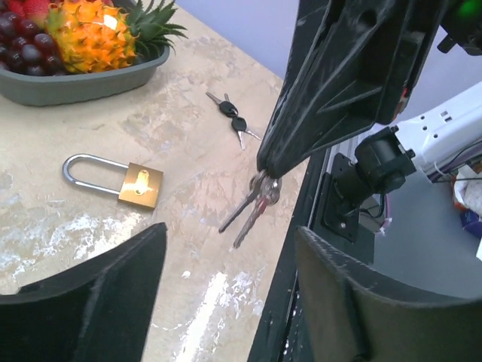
Trimming the image upward from its lower edge, which of the toy pineapple near 93,33 or the brass padlock near 141,186 is the last to be trimmed off?
Answer: The toy pineapple.
Would you disagree or agree with calling it a mistake to say the brass padlock near 141,186 is left of the gripper from the camera's view?
Answer: Disagree.
Camera's-eye view: which sideways move, right or left, would risk hitting the toy pineapple near 93,33?
Answer: Left.
To set a cup down right next to the toy pineapple near 93,33, which side of the image should it go on, left or right?
Answer: Left.
To reach the dark tray near 83,84 from the image centre, should the gripper move towards or away from the image's left edge?
Answer: Towards.
